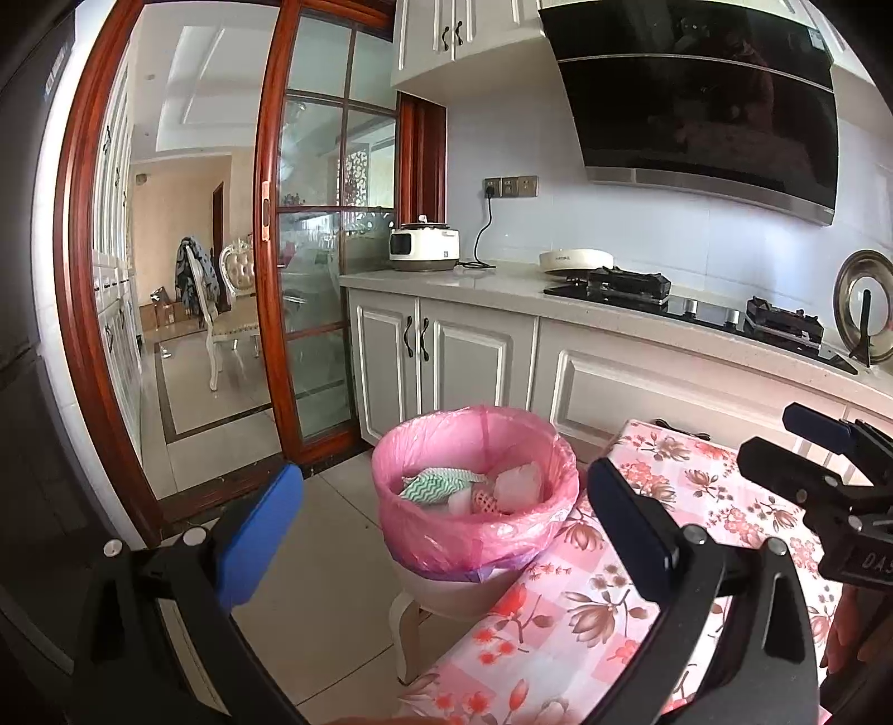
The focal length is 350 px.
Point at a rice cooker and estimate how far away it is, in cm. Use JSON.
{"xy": [423, 245], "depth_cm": 120.7}
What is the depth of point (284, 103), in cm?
91.1
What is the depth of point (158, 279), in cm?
345.6
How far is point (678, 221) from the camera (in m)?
0.877
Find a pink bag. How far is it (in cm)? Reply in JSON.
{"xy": [481, 439], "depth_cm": 50.9}
